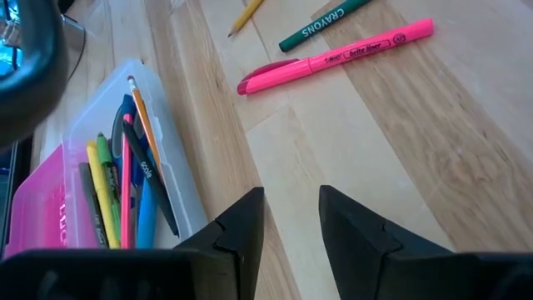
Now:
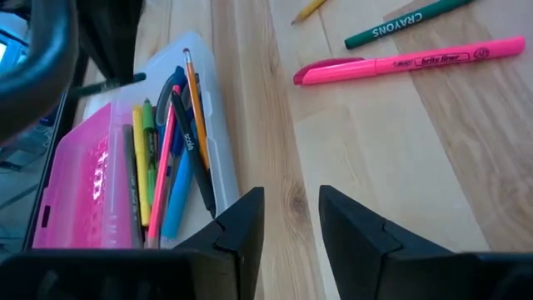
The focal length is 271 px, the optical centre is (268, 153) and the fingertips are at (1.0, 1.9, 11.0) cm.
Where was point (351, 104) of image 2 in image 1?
[295, 104]
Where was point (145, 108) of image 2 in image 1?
[99, 143]
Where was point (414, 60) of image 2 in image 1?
[343, 54]
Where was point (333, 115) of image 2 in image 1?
[280, 118]
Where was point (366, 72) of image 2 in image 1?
[303, 72]
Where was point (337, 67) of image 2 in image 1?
[276, 72]
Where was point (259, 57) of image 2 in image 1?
[203, 73]
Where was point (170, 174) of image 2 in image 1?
[134, 205]
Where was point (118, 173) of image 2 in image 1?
[80, 214]
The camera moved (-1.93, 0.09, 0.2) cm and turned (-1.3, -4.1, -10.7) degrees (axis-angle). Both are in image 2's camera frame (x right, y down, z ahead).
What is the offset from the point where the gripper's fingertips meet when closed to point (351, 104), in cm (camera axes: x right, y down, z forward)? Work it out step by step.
In image 1: (295, 104)
Lens distortion: small
With the camera's turn undone = (295, 104) rotated by (1.3, 4.1, 10.7) degrees = (324, 105)
Parallax in x = 324 - 351 = -27 px
Pixels from centre = 324 - 268 = 56 px
Depth = (focal length · move right - pixels from centre · move ahead) / parallax = (271 · (-1.93) - 56 · 0.2) / (-27) = (-523.03 - 11.2) / (-27) = -534.23 / (-27) = 19.8 cm
Right of the camera = (x - centre x) · depth / focal length = (351 - 268) · 19.8 / 271 = 6.1 cm
Down from the camera = (y - centre y) · depth / focal length = (104 - 153) · 19.8 / 271 = -3.6 cm
From the fingertips = (right, down, depth) - fingertips = (6.1, -3.6, 19.8) - (1.0, 1.9, 11.0) = (5.1, -5.5, 8.8) cm
Would closing now pinch that exact spot? no
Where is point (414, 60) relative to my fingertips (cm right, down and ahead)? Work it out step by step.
In image 1: (343, 54)
Lens distortion: small
With the camera's turn undone = (343, 54) rotated by (1.3, 4.1, 10.7) degrees = (383, 62)
Parallax in x = 383 - 414 = -31 px
Pixels from centre = 383 - 268 = 115 px
Depth = (focal length · move right - pixels from centre · move ahead) / parallax = (271 · (-1.93) - 115 · 0.2) / (-31) = (-523.03 - 23) / (-31) = -546.03 / (-31) = 17.6 cm
Right of the camera = (x - centre x) · depth / focal length = (414 - 268) · 17.6 / 271 = 9.5 cm
Down from the camera = (y - centre y) · depth / focal length = (60 - 153) · 17.6 / 271 = -6.0 cm
From the fingertips = (right, down, depth) - fingertips = (9.5, -6.0, 17.6) - (1.0, 1.9, 11.0) = (8.5, -7.9, 6.6) cm
Would closing now pinch that exact spot? no
